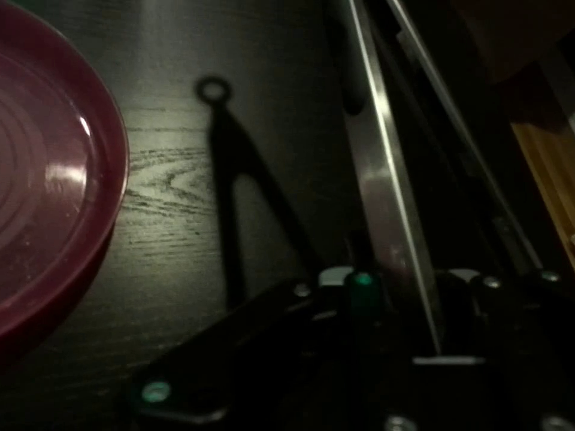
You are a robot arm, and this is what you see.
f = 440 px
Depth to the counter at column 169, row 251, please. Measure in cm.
Approximately 22.7 centimeters.

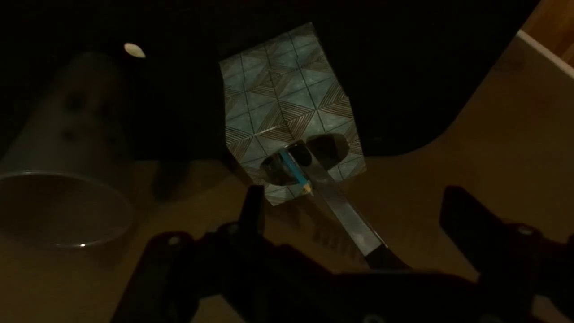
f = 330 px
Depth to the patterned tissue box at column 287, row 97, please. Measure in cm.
Approximately 28.9 centimeters.

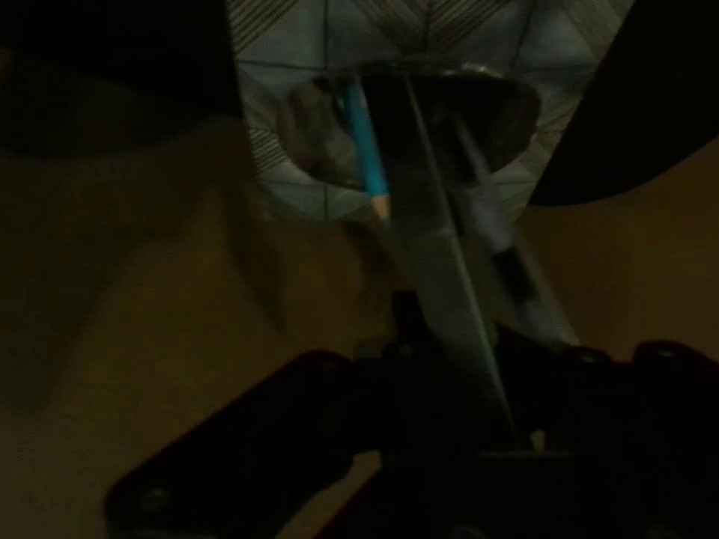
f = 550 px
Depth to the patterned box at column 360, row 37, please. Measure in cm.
Approximately 15.0 centimeters.

